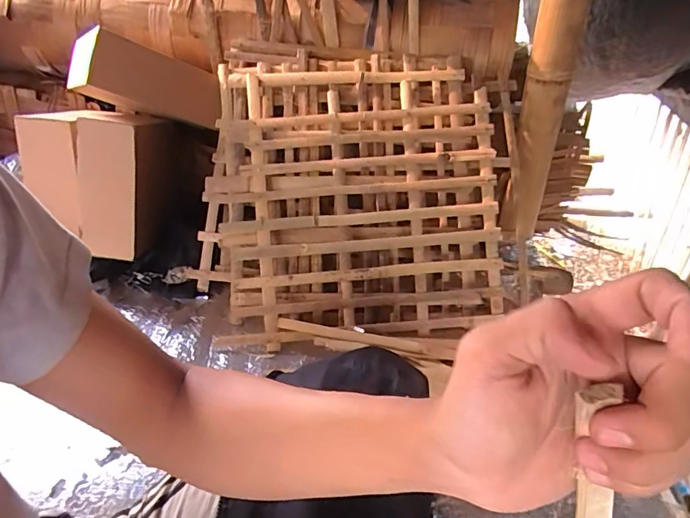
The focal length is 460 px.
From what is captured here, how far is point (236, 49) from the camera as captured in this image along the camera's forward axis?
0.932 m

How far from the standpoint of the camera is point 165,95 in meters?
0.849

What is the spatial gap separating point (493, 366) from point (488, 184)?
28.02 inches

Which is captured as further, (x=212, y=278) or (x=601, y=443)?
(x=212, y=278)

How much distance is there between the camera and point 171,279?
0.940 m

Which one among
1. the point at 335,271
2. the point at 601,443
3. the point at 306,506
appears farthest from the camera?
the point at 335,271

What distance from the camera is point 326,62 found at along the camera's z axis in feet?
2.992

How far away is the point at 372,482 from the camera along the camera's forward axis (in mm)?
261

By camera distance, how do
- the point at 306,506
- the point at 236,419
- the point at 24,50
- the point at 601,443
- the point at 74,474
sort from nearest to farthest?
the point at 601,443 < the point at 236,419 < the point at 306,506 < the point at 74,474 < the point at 24,50

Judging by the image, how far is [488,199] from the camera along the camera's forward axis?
852 millimetres

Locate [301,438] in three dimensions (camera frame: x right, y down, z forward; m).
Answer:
(-0.027, 0.111, 0.285)

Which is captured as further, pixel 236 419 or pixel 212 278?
pixel 212 278

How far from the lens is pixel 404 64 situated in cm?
91.3

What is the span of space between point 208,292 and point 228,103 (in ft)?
1.240

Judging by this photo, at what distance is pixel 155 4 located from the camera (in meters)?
0.957

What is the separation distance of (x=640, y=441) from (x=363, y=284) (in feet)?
2.374

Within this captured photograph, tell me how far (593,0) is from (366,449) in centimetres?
166.2

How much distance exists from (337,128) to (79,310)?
674 mm

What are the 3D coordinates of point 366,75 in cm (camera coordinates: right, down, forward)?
(4.2, -35.5, 89.2)

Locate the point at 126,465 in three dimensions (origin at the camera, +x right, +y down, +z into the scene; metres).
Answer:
(-0.295, 0.278, 0.622)

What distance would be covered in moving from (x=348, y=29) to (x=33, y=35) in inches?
27.21

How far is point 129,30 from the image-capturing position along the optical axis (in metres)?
0.974

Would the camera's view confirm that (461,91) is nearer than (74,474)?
No
